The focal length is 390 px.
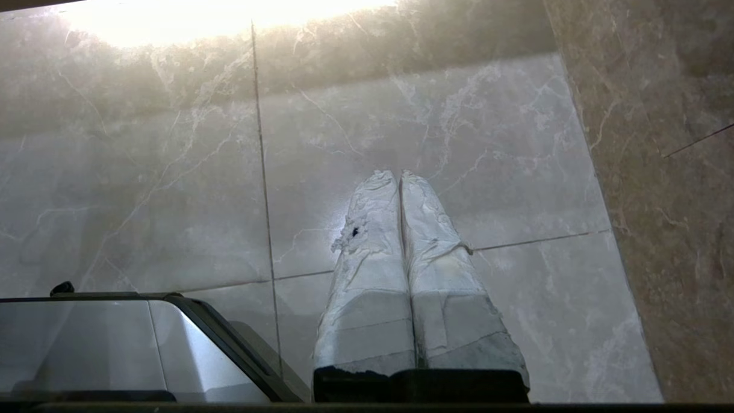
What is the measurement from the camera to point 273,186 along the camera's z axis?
689 millimetres

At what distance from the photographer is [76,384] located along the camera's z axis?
1.264 ft

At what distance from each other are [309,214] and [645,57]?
54.4 centimetres

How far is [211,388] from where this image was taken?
0.375 m

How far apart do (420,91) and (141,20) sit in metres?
0.581

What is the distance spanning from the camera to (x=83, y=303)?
39.7cm

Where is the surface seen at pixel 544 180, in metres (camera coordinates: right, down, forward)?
(0.306, -0.045, 0.674)

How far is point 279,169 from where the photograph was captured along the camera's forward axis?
69.5cm

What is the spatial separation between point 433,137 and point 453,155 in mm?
48

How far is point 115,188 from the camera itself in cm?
69.5

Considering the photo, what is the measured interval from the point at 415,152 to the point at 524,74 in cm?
25.6

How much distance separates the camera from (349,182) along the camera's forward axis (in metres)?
0.686

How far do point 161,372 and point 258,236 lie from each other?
31.0 centimetres

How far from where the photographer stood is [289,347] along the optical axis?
2.049 ft

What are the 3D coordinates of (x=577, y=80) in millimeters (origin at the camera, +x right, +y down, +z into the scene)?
(371, -221, 684)

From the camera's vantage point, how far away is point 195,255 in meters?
0.663

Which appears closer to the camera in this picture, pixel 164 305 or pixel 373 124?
pixel 164 305

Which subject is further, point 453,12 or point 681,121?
point 453,12

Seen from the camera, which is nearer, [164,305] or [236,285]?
[164,305]

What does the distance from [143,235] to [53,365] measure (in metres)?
0.314

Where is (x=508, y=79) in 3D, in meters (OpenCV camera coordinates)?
(0.262, -0.237, 0.723)
